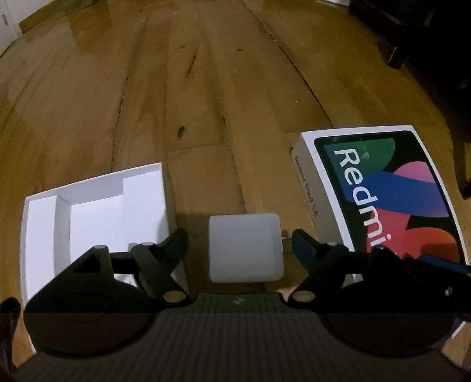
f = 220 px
If the white charger block seen at (246, 248) rolls and bumps the colourful Redmi Pad lid, does the colourful Redmi Pad lid get pushed right or left as the camera sees it?
=> Right
If the image were mistakenly rotated 180 degrees, which side of centre would the colourful Redmi Pad lid land on, right or left?
=> Left
